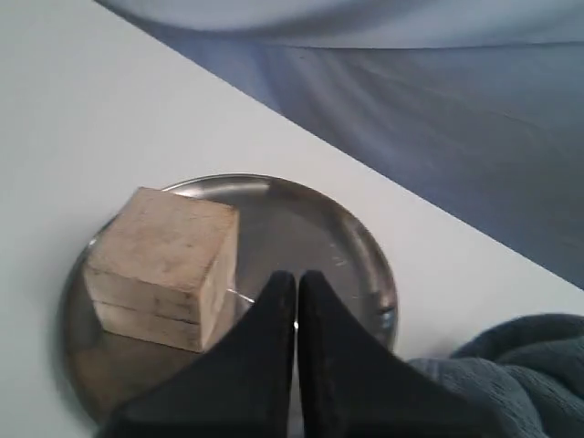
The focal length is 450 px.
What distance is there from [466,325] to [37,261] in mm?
356

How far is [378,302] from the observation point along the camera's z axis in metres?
0.369

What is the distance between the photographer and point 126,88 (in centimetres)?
56.6

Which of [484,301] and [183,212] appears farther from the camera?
[484,301]

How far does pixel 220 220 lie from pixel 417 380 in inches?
10.50

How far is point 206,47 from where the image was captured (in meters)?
1.231

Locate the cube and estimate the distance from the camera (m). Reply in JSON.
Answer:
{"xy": [165, 265], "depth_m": 0.292}

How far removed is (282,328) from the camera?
0.281 ft

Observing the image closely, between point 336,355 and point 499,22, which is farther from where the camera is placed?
point 499,22

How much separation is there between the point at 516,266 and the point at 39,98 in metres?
0.546

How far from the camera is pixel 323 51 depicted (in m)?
1.033

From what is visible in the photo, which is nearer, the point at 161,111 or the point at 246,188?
the point at 246,188

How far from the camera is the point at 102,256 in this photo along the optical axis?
0.957ft

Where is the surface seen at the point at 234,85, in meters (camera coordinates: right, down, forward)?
(-0.156, -0.320, 1.250)

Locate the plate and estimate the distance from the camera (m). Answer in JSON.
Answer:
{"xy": [357, 247], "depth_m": 0.405}

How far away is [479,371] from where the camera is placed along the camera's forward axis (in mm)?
261

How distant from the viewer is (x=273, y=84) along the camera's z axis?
1172 millimetres

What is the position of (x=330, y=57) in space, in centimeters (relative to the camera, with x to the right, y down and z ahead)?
(9.0, -32.8, 103.0)

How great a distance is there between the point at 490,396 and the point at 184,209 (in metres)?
0.226
